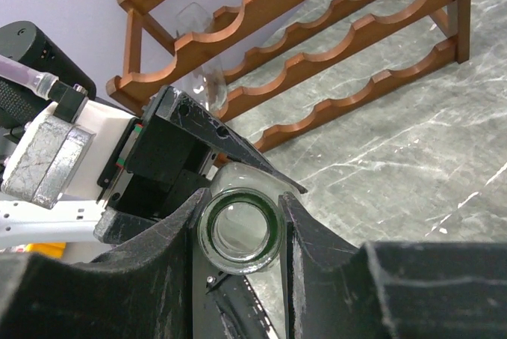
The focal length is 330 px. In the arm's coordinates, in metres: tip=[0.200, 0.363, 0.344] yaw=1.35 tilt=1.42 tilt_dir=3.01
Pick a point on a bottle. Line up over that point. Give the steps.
Bottle: pixel (241, 223)
Spot straight below the gripper: (385, 292)
Error right in the image ≈ 0.009 m (measured parallel to the ground, though from here the point appears left of the landing spot)
Error up in the image ≈ -0.019 m (measured parallel to the ground, though from here the point appears above the landing spot)
Image right, in the arm's axes = (cos(yaw), sin(yaw)) = (cos(1.35), sin(1.35)) = (0.219, 0.976)
Image up, in the arm's axes = (-sin(yaw), cos(yaw)) = (-0.976, 0.219)
Move = error right × image right + error up × image up = 0.009 × (0.219, 0.976) + (-0.019) × (-0.976, 0.219) = (0.021, 0.005) m
Target = tip + move = (0.200, 0.363) + (0.021, 0.005) = (0.221, 0.368) m
Length of the move = √(0.021² + 0.005²) = 0.022 m
Lined up to begin with (within 0.02 m)? 0.022 ≥ 0.02, so no
